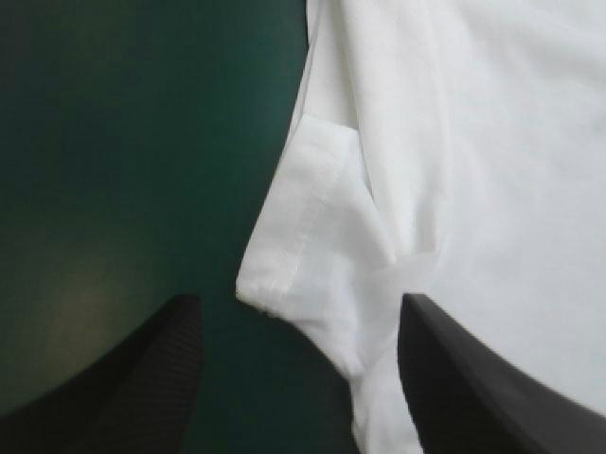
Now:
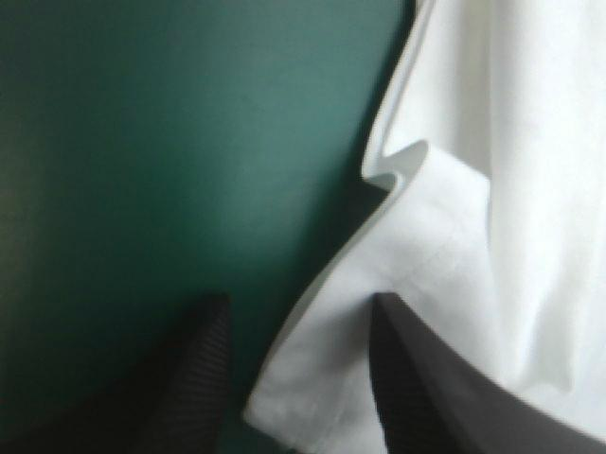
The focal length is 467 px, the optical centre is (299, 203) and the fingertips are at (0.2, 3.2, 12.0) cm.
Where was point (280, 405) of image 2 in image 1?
[253, 283]
